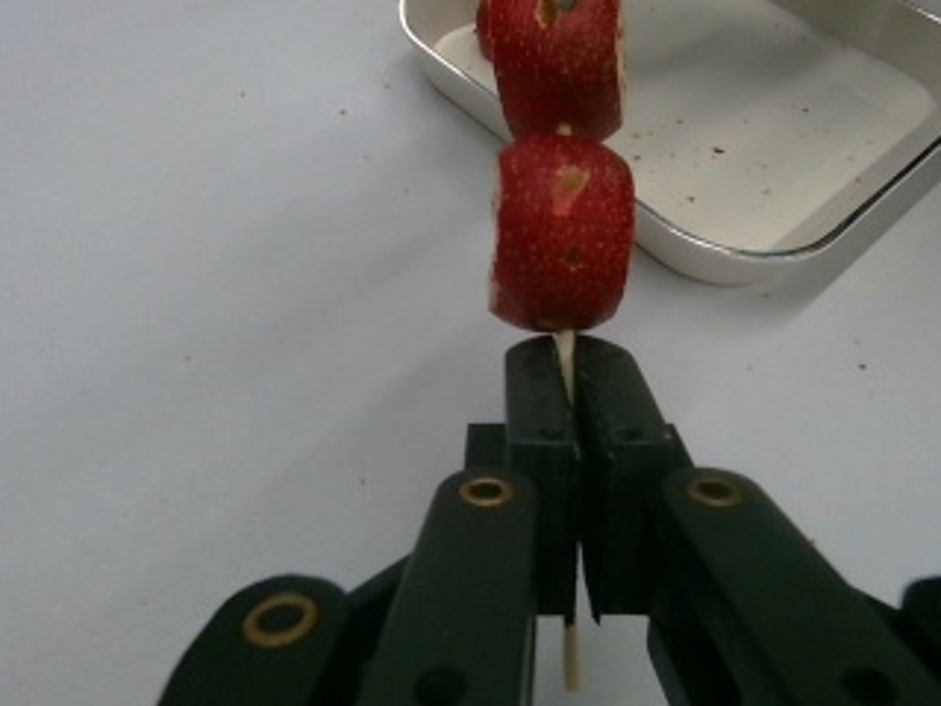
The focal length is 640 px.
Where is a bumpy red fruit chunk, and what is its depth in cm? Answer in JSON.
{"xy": [563, 198], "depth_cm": 7.6}
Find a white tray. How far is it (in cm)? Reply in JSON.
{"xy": [801, 95], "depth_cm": 21.1}
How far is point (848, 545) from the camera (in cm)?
13.0
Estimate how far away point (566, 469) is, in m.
0.075
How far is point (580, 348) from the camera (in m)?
0.091
